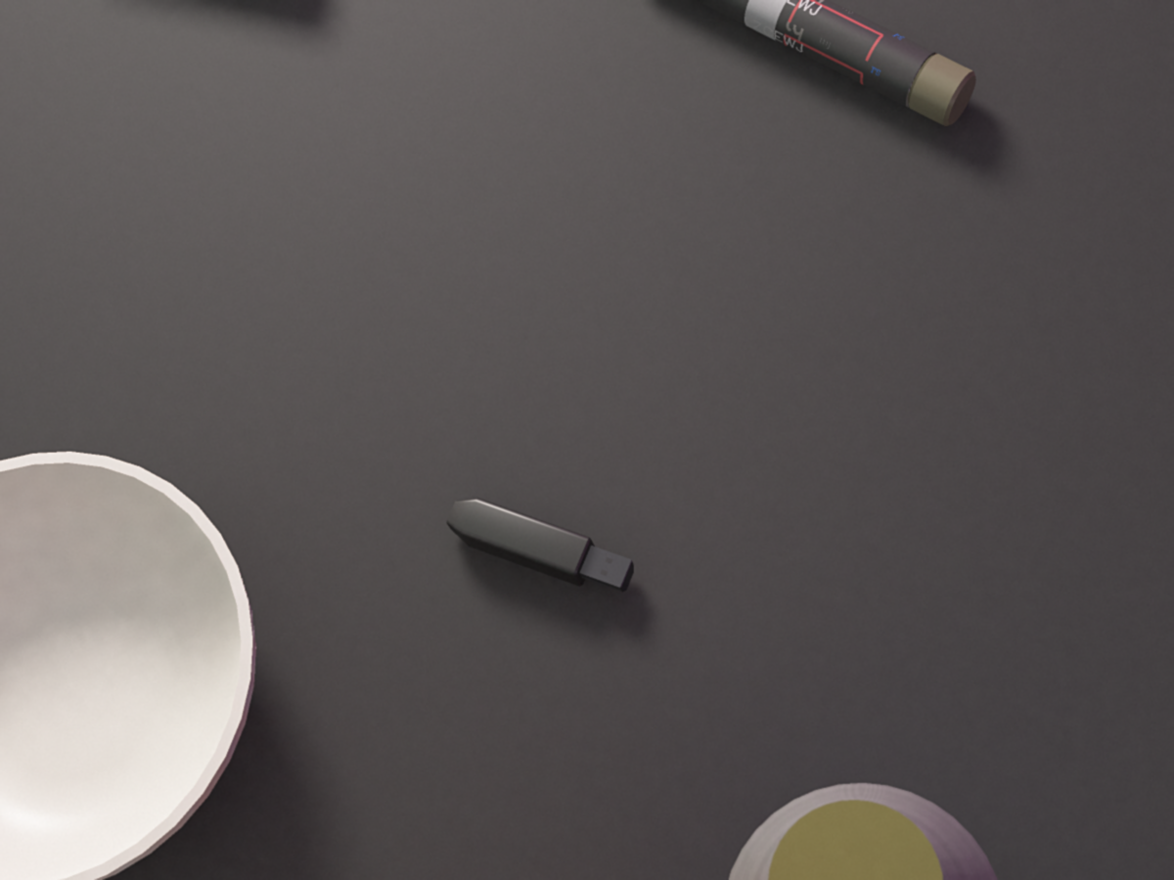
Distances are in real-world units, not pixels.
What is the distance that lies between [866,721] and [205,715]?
0.172 m

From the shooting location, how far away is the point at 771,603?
0.545 meters

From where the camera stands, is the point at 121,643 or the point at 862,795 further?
the point at 121,643

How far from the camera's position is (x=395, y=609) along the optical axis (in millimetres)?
560

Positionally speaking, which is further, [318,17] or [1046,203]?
[318,17]

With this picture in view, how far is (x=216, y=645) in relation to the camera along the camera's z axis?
55.2 cm

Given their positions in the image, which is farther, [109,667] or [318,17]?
[318,17]

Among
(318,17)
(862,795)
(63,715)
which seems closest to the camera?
(862,795)

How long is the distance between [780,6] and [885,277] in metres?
0.084

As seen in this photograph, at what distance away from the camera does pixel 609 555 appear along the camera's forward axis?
0.546m

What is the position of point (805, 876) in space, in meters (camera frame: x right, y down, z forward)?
(0.038, 0.075, 0.360)

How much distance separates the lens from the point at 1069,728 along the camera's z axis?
52.2 centimetres

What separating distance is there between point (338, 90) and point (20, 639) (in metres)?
0.184

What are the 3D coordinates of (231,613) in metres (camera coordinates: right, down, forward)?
(-0.093, 0.045, 0.545)

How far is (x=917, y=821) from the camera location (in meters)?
0.393

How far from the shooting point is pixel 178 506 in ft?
1.775

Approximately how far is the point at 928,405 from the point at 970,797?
0.105 metres

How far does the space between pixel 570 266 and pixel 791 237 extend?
0.205 feet

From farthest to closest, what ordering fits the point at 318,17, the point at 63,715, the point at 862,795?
1. the point at 318,17
2. the point at 63,715
3. the point at 862,795

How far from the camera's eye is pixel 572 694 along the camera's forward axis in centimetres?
54.4

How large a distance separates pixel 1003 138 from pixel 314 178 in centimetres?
19.8

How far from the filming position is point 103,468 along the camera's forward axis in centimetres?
54.9

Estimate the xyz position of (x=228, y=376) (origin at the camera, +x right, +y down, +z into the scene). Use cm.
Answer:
(-10.2, -1.8, 59.2)
